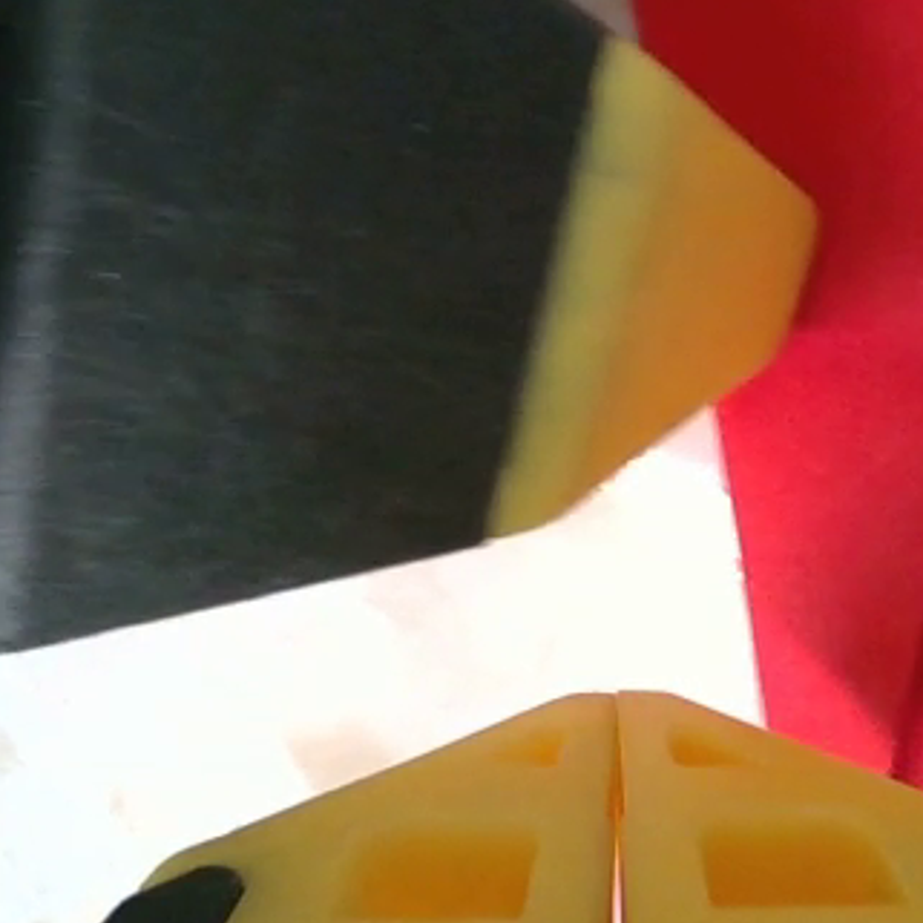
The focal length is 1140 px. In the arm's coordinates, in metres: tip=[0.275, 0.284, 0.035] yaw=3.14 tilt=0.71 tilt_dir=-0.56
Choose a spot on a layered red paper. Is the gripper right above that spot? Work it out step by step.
Layered red paper: at (875, 133)
Going straight down, the gripper lands at: (769, 649)
Error right in the image ≈ 0.012 m
Error up in the image ≈ 0.051 m
Image right, in the arm's axes = (cos(yaw), sin(yaw)) = (cos(3.14), sin(3.14)) = (-1.000, 0.002)
Image up, in the arm's axes = (-sin(yaw), cos(yaw)) = (-0.002, -1.000)
Move = error right · image right + error up · image up = 0.012 · (-1.000, 0.002) + 0.051 · (-0.002, -1.000) = (-0.012, -0.051) m
New position = tip + move = (0.275, 0.284) + (-0.012, -0.051) = (0.263, 0.233) m
Length of the move = √((-0.012)² + (-0.051)²) = 0.052 m
Lined up (within 0.02 m)? 0.052 ≥ 0.02, so no
